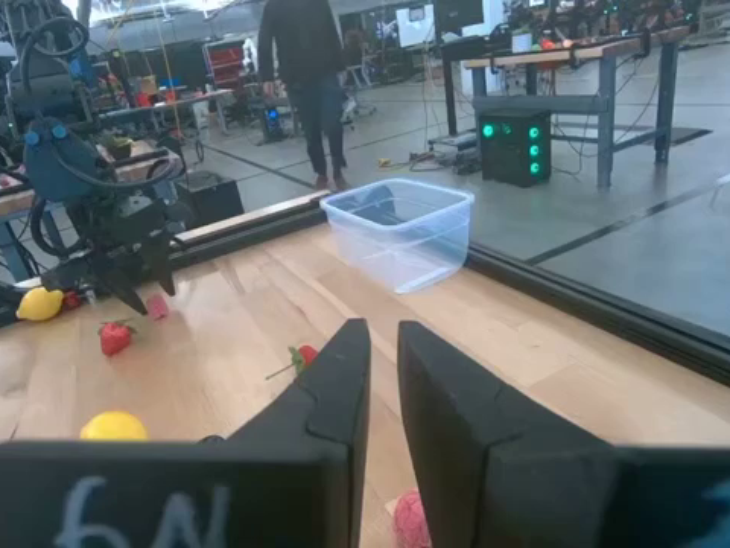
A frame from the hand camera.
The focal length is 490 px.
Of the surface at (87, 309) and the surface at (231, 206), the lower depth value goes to the surface at (87, 309).
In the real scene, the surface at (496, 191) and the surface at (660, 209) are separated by 1.02 metres, point to point.
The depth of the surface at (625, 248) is 2.37 metres.
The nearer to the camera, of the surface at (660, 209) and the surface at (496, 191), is the surface at (660, 209).
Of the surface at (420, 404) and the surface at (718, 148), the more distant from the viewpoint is the surface at (718, 148).
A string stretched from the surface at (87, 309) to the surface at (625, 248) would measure 2.35 metres.
